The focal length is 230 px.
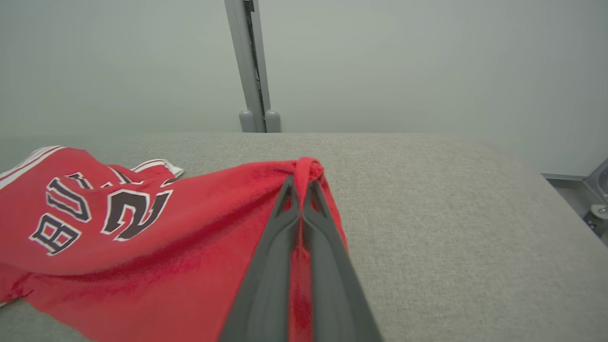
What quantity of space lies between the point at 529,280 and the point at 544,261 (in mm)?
30

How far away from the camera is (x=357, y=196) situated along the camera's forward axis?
9.64 inches

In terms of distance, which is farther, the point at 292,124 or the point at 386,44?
the point at 292,124

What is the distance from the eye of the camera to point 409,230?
0.216m

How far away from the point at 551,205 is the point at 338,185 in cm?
23.6

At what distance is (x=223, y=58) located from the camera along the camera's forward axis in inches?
20.74

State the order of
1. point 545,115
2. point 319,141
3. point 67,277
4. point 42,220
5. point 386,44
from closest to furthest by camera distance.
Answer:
point 67,277 → point 42,220 → point 319,141 → point 386,44 → point 545,115

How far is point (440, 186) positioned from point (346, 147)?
0.121 metres

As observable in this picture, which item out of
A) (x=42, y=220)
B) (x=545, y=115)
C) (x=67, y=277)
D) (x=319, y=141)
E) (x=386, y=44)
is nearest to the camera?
(x=67, y=277)

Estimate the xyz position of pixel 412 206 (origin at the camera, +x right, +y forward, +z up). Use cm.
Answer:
(11.1, 23.6, -4.0)

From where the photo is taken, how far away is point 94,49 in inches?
20.74

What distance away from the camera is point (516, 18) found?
425mm

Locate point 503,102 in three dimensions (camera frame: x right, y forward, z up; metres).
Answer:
(0.480, 0.540, 0.156)

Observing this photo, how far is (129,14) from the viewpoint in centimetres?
47.3

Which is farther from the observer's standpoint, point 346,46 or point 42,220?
point 346,46

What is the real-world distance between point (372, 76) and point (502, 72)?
0.281 m

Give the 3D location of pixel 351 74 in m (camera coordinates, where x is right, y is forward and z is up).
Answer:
(0.112, 0.532, 0.213)

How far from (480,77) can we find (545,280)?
0.480m

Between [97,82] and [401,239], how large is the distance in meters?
0.780

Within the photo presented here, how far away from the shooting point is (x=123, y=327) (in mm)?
150

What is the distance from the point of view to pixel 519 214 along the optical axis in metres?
0.231

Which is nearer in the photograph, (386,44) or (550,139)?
(386,44)

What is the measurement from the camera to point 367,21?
45.7cm
